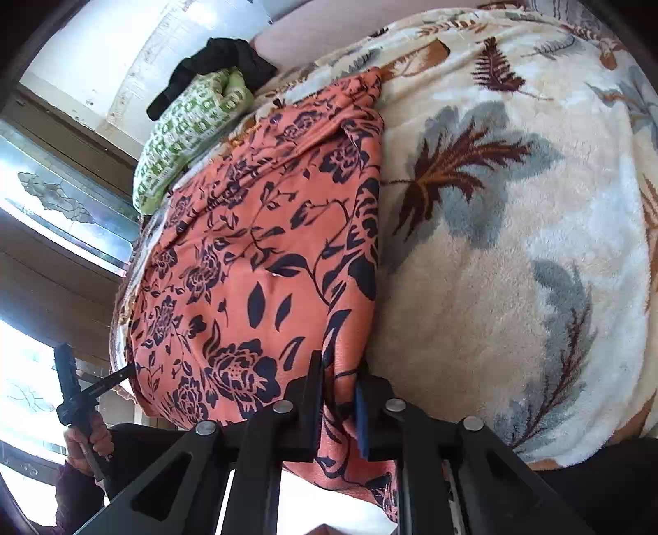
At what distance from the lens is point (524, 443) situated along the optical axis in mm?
73

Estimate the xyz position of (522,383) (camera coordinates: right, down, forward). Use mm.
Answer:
(84, 42, 84)

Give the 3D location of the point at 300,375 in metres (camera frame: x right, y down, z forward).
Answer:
(-0.019, 0.048, 0.136)

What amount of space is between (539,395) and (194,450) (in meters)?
0.134

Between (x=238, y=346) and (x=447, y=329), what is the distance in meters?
0.145

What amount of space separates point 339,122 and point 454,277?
190 millimetres

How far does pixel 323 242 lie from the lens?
6.67 inches

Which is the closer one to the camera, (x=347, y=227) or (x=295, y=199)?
(x=347, y=227)

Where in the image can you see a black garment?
[214,65]

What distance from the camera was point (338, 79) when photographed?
1.088 ft

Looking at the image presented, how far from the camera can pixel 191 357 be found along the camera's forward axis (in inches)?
8.44

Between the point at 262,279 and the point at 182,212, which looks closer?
the point at 262,279

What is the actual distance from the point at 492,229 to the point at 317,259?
0.110 metres

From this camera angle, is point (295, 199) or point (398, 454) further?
point (295, 199)

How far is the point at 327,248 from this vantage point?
165 millimetres

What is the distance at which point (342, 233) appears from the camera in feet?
0.537

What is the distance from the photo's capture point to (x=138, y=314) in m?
0.349

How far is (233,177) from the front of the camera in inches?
11.19
